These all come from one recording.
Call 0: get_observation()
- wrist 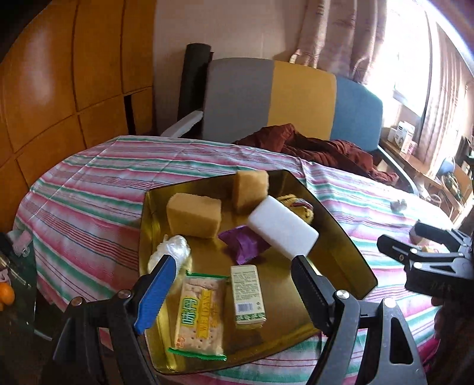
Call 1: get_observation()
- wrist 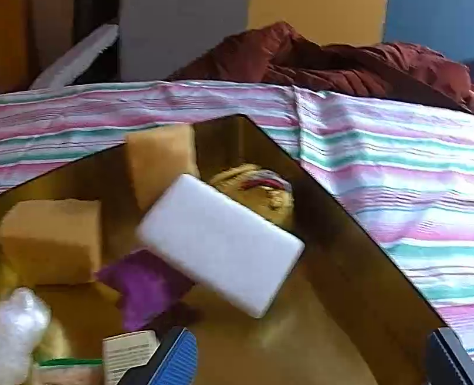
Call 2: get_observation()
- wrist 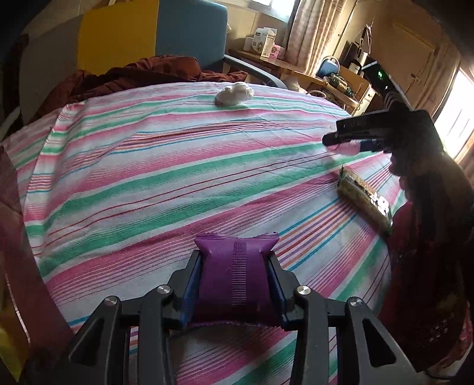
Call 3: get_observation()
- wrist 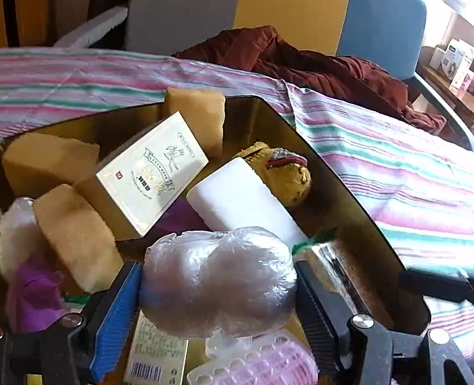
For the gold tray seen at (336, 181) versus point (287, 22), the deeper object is point (287, 22).
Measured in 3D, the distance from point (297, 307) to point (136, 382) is 90 mm.
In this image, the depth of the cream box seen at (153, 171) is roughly 191 mm.
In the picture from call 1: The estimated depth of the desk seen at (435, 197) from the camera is 328 mm.
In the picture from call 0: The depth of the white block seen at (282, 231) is 244 mm.
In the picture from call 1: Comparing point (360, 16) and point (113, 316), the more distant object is point (360, 16).
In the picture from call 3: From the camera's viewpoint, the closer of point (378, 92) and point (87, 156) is point (87, 156).
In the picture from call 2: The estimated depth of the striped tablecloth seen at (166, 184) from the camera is 160 mm.
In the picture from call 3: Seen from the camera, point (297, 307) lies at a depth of 105 mm.
